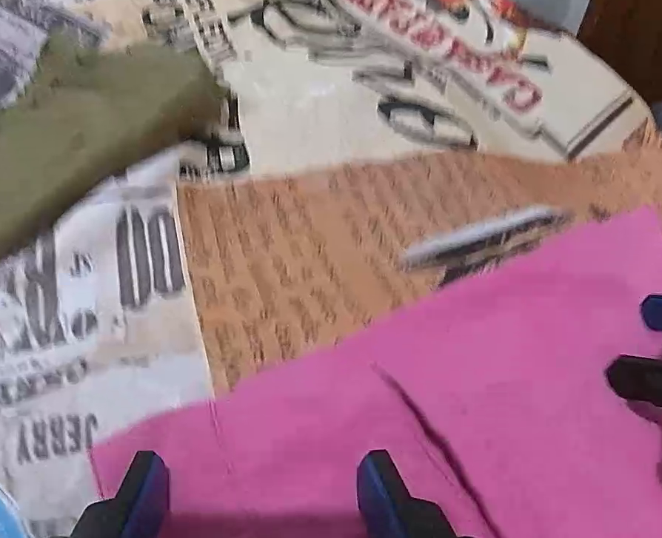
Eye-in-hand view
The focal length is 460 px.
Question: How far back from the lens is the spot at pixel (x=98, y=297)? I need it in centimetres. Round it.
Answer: 17 centimetres

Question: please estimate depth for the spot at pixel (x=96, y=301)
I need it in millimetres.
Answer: 173 millimetres

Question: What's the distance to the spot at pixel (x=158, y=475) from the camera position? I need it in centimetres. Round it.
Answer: 10 centimetres

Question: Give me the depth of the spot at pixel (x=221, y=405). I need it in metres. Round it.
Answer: 0.12 metres

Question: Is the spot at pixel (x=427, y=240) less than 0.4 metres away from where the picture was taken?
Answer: yes

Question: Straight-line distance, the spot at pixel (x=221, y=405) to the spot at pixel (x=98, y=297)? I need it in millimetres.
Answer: 89 millimetres

